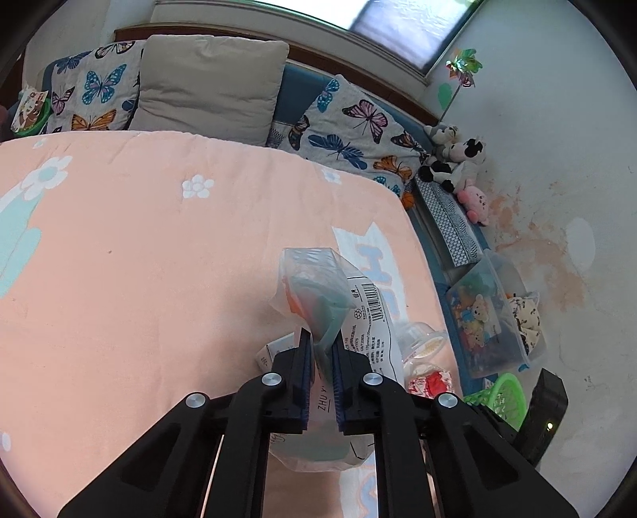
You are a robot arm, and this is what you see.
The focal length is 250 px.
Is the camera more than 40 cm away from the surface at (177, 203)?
No
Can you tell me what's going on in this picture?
A black robotic gripper holds a clear plastic bag with a printed label above a peach-coloured cloth, with cushions, stuffed toys and a plastic bin along the wall behind.
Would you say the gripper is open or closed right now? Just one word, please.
Closed
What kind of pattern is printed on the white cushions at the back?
Colourful butterflies
